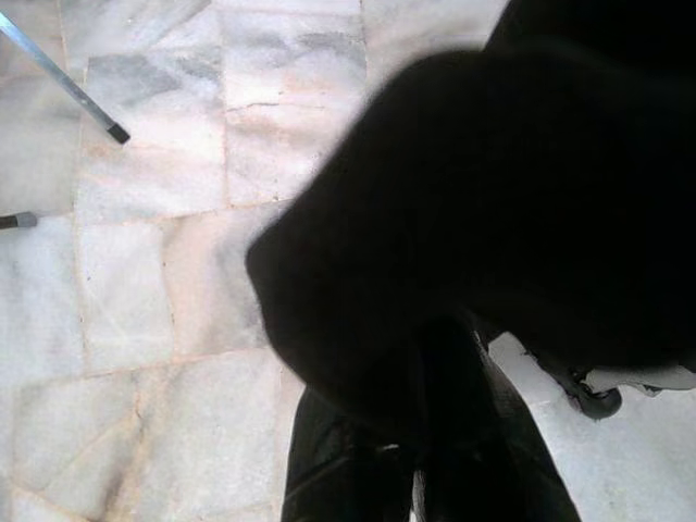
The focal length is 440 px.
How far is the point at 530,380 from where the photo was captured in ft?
2.243

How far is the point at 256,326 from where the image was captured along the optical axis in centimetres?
72.8

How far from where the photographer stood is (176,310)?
0.738m

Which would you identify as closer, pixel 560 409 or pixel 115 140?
pixel 560 409

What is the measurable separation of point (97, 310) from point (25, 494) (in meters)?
0.288

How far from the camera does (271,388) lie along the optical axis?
70.0 cm

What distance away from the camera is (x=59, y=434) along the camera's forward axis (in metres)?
0.691

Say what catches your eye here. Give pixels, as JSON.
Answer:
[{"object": "black cloth", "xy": [489, 216]}]

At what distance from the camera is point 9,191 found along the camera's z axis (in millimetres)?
805

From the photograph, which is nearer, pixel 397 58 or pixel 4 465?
pixel 4 465

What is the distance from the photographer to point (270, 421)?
687 mm

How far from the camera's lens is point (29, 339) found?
73.1 centimetres

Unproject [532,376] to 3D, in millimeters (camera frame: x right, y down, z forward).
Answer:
(279, 177, 685)

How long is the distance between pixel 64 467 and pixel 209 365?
0.262 meters

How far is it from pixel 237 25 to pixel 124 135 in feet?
1.055

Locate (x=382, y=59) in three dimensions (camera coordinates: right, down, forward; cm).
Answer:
(5.8, -40.3, 86.9)

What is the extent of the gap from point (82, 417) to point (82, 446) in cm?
4.4

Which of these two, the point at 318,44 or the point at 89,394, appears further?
the point at 318,44
